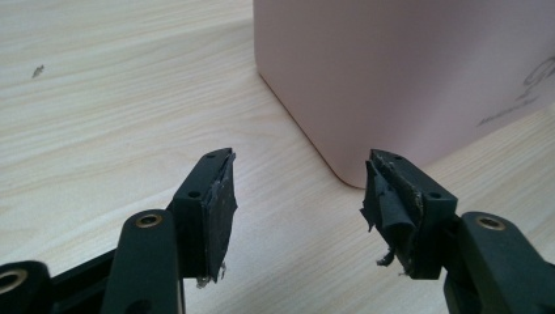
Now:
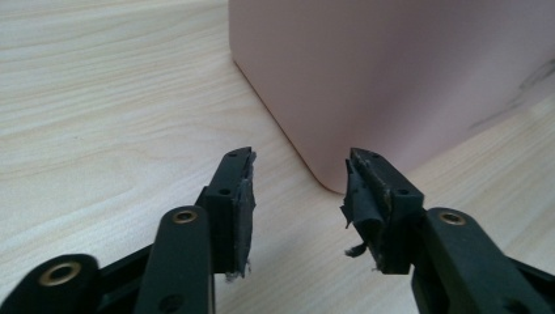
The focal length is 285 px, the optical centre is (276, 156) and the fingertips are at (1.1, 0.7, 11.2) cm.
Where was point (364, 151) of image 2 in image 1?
[384, 152]
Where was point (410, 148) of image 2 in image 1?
[420, 145]
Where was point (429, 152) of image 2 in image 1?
[443, 148]
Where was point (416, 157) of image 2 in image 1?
[430, 152]
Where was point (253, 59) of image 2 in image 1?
[276, 71]
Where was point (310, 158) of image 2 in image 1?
[330, 157]
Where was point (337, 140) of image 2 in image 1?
[353, 140]
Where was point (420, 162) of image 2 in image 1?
[435, 159]
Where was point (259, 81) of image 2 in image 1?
[283, 90]
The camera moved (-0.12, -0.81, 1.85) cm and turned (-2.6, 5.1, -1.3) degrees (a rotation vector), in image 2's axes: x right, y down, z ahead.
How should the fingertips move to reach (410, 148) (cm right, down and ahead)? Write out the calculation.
Match in image 1: (420, 145)
Lens distortion: small
With the camera's turn undone = (420, 145) rotated by (2.6, -5.1, 1.3) degrees = (390, 136)
Shift in x = 390 - 410 = -20 px
Pixels from centre = 390 - 276 = 114 px
Depth = (focal length · move right - pixels from centre · move ahead) / shift = (285 · (-0.12) - 114 · 1.85) / (-20) = (-34.2 - 210.9) / (-20) = -245.1 / (-20) = 12.3 cm
Right of the camera = (x - centre x) · depth / focal length = (410 - 276) · 12.3 / 285 = 5.8 cm
Down from the camera = (y - centre y) · depth / focal length = (148 - 156) · 12.3 / 285 = -0.3 cm
Offset = (right, down, depth) - fingertips = (5.8, -0.3, 12.3) - (1.1, 0.7, 11.2) = (4.7, -1.0, 1.1) cm
Is that point where the fingertips would close? maybe
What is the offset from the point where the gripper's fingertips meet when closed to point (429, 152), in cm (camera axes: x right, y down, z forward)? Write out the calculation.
Match in image 1: (443, 148)
Lens distortion: small
With the camera's turn undone = (443, 148) rotated by (2.6, -5.1, 1.3) degrees = (411, 139)
Shift in x = 411 - 429 = -18 px
Pixels from centre = 411 - 276 = 135 px
Depth = (focal length · move right - pixels from centre · move ahead) / shift = (285 · (-0.12) - 135 · 1.85) / (-18) = (-34.2 - 249.75) / (-18) = -283.95 / (-18) = 15.8 cm
Right of the camera = (x - centre x) · depth / focal length = (429 - 276) · 15.8 / 285 = 8.5 cm
Down from the camera = (y - centre y) · depth / focal length = (152 - 156) · 15.8 / 285 = -0.2 cm
Offset = (right, down, depth) - fingertips = (8.5, -0.2, 15.8) - (1.1, 0.7, 11.2) = (7.4, -0.9, 4.6) cm
Is that point where the fingertips would close? no
